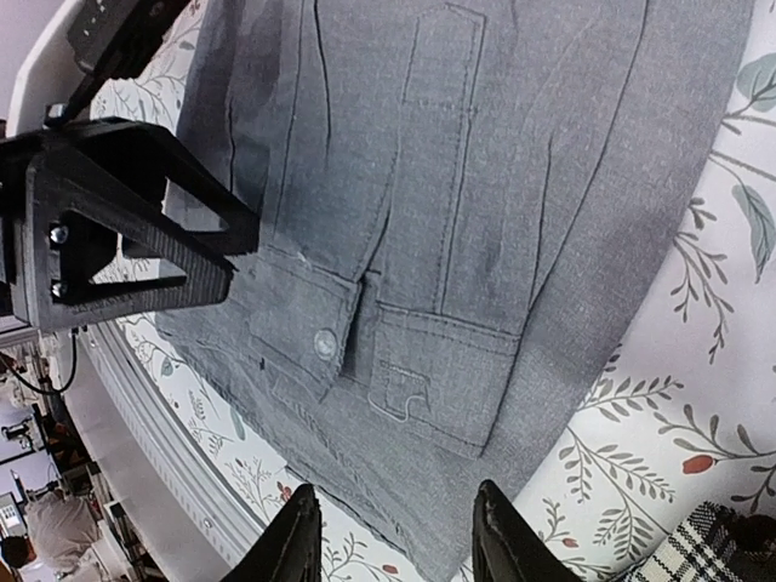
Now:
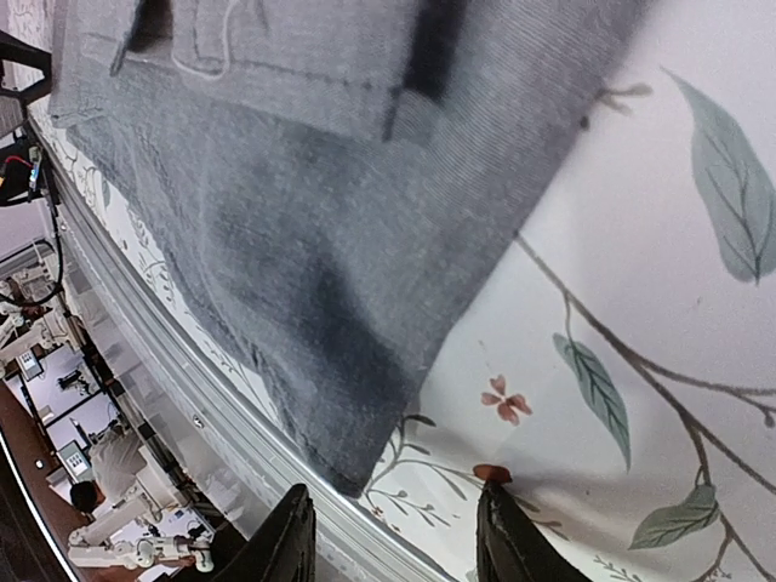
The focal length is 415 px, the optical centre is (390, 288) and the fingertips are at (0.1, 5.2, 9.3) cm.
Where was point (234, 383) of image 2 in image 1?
[253, 509]
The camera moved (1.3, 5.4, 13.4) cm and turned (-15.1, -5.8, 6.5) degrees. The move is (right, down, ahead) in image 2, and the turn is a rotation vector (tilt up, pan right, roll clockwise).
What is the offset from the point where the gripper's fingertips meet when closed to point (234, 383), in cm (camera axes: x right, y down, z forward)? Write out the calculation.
Match in image 1: (253, 509)
Lens distortion: too large to triangulate
Depth ≈ 17.2 cm
Right of the camera ≈ -6.9 cm
Down from the camera ≈ 4.2 cm
From the fingertips = (right, down, depth) − fingertips = (-6.9, 4.2, 17.2) − (0.1, 5.2, 9.3) = (-7.0, -1.0, 7.9) cm
Between the fingers? no
